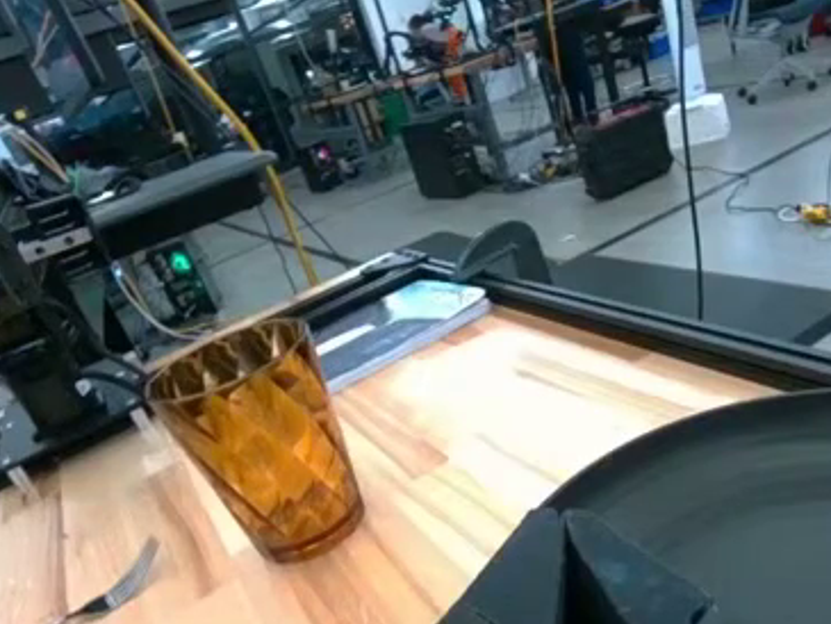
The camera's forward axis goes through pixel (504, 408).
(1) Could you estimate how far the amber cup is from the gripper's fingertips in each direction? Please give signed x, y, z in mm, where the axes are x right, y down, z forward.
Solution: -137, -27, 246
